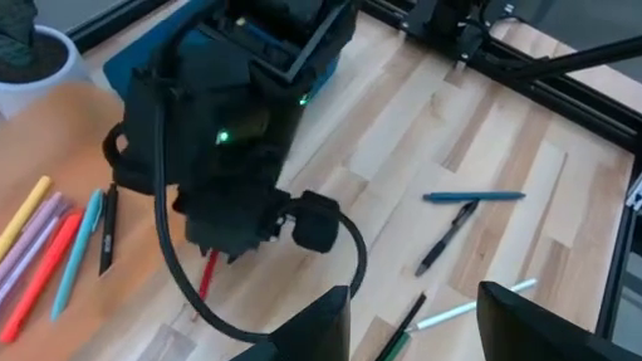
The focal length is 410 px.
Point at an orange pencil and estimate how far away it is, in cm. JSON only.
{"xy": [53, 255], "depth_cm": 38.4}
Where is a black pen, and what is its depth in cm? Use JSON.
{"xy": [469, 206], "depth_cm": 51.8}
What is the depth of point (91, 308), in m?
0.38
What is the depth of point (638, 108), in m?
0.69
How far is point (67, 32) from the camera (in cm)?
50.7
